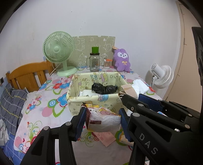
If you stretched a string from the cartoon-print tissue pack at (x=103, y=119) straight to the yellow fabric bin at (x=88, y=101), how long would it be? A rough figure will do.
~12 cm

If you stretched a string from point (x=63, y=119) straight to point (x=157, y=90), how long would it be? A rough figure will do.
~134 cm

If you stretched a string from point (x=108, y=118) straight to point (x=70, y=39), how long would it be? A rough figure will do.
~48 cm

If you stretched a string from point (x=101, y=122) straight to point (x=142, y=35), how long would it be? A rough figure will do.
~85 cm

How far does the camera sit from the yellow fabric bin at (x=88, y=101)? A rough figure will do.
~20 cm

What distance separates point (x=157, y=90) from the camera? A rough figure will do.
~105 cm

